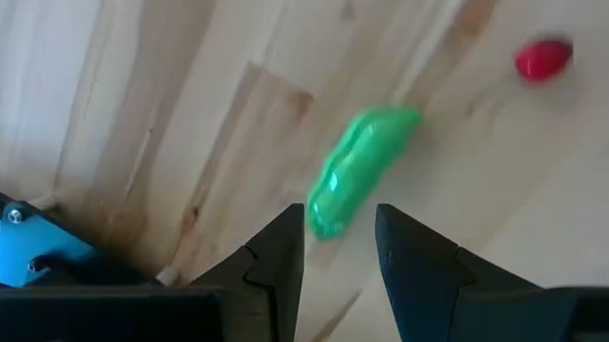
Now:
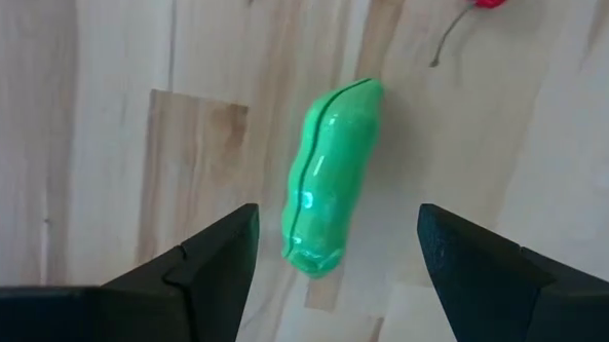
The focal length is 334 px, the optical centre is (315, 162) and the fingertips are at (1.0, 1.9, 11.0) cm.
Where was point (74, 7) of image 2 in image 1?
out of view
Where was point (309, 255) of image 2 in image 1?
[320, 221]
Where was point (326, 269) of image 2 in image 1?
[328, 235]
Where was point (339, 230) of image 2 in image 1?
[347, 211]
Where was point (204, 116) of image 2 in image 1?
[281, 93]
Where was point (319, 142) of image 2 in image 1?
[357, 142]
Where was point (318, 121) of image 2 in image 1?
[361, 127]
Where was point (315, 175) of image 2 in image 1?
[345, 165]
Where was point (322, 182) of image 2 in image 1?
[348, 172]
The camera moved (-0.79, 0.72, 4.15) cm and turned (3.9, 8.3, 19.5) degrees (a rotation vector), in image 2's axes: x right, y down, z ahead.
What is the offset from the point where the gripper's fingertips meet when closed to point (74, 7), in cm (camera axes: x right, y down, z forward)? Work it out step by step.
Same point in image 1: out of view, so can't triangulate
Estimated depth ≈ 13.8 cm
Right of the camera ≈ -10.1 cm
Down from the camera ≈ -6.5 cm
Offset = (right, down, depth) - fingertips = (-10.1, -6.5, 13.8) - (1.0, 1.9, 11.0) = (-11.1, -8.4, 2.8) cm
Between the fingers? no
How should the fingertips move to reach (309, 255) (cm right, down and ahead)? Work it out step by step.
Same point in image 1: (320, 221)
Lens distortion: small, but the shift is too small to rely on once the turn is undone
Estimated depth ≈ 14.4 cm
Right of the camera = (x - centre x) × depth / focal length = (309 - 315) × 14.4 / 334 = -0.3 cm
Down from the camera = (y - centre y) × depth / focal length = (255 - 162) × 14.4 / 334 = 4.0 cm
Offset = (right, down, depth) - fingertips = (-0.3, 4.0, 14.4) - (1.0, 1.9, 11.0) = (-1.3, 2.1, 3.4) cm
Between the fingers? no
